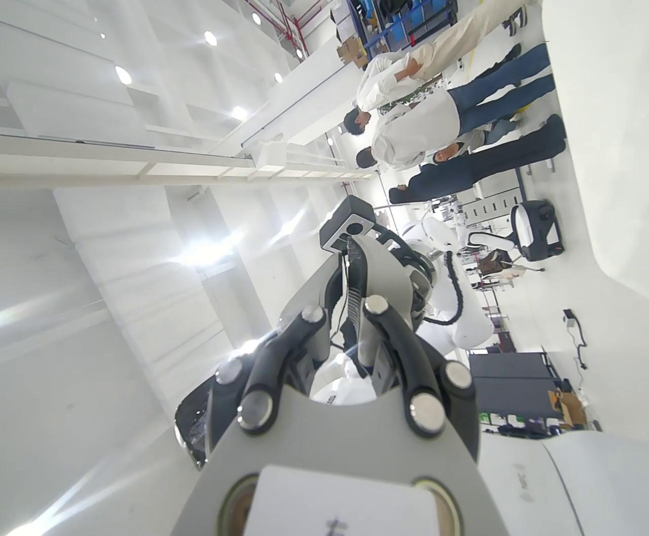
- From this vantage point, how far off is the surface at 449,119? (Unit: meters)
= 1.894
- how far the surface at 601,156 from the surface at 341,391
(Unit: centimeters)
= 64.5
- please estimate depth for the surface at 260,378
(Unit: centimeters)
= 6.7
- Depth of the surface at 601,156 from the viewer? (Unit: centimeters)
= 40.7
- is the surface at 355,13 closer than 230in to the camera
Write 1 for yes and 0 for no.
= 1
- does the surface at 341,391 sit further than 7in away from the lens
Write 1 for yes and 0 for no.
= 1
